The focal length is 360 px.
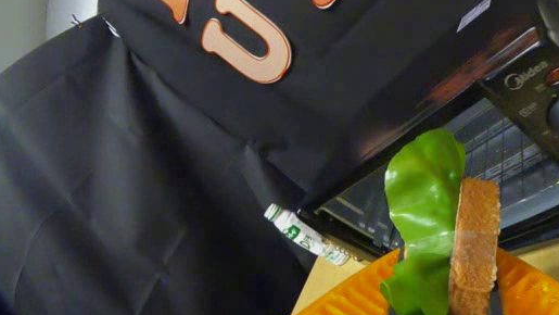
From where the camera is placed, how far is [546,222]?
22.5cm

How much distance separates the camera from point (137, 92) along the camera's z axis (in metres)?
1.173

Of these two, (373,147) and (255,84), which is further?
(255,84)

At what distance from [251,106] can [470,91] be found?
0.913 meters

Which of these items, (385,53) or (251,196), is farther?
(251,196)

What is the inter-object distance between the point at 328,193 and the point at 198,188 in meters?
0.855

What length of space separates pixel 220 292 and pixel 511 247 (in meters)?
0.918

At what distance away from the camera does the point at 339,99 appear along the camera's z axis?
0.840 metres

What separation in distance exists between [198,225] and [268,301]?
323 mm

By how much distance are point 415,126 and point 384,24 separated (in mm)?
503

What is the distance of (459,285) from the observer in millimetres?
96

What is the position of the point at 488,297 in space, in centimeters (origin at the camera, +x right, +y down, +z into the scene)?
(5.8, 5.3, 9.0)

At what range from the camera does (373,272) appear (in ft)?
0.408

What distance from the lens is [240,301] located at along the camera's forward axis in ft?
3.284

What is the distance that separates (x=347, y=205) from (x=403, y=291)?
261 millimetres

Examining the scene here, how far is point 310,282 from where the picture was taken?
0.711 m

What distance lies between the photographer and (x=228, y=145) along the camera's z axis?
3.812 ft

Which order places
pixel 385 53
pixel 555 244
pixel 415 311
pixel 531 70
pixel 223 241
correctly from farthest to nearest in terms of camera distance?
pixel 223 241
pixel 385 53
pixel 555 244
pixel 531 70
pixel 415 311

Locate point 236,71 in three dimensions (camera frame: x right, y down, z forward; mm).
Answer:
(-135, -266, 989)

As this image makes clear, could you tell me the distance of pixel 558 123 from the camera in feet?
0.473

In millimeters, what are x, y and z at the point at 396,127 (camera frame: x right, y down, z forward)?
(84, -24, 245)

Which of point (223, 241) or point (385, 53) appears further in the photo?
point (223, 241)

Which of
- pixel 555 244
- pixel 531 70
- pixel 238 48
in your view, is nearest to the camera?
pixel 531 70
